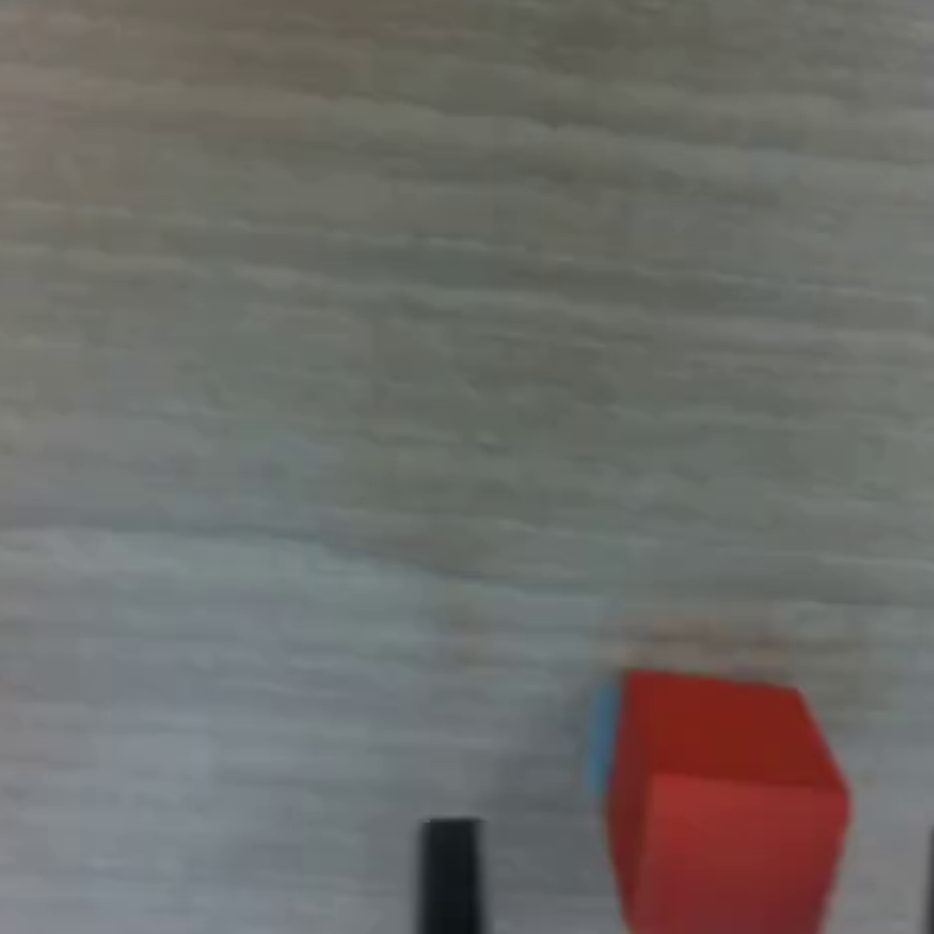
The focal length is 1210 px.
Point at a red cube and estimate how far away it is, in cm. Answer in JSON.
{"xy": [729, 803], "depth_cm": 15.4}
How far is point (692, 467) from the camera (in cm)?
16.4
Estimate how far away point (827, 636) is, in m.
0.17
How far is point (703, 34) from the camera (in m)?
0.14
